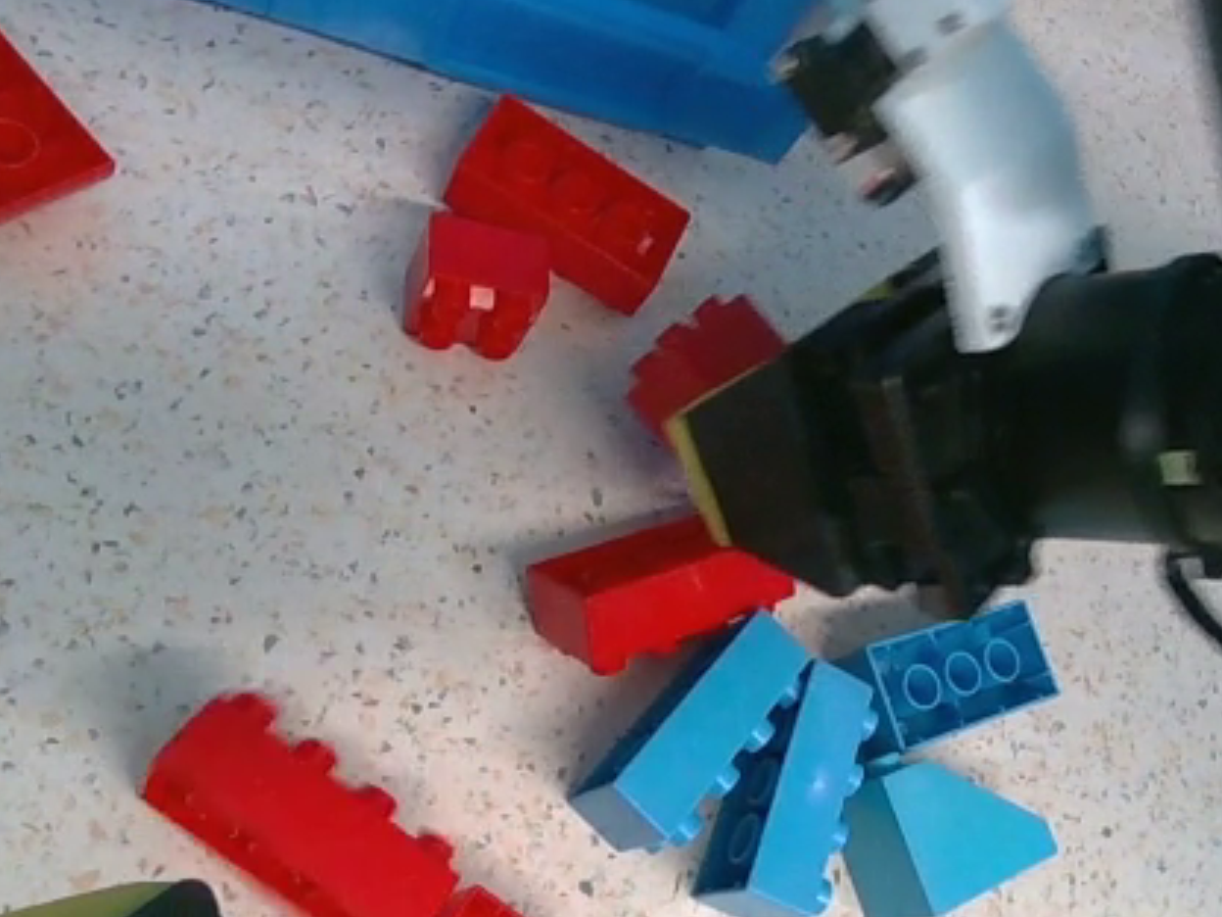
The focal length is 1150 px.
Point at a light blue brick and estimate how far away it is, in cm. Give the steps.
Pixel: (938, 839)
Opposite edges: (851, 870), (1011, 803)
Apparent size = √((1011 - 851)² + (870 - 803)²) = 173 px
Physical size ≈ 4.7 cm
Depth = focal length · physical size / apparent size = 1150 · 4.7 / 173 = 31.2 cm
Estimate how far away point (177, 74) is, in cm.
30.5
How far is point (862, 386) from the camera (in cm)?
21.6
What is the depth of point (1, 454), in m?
0.255
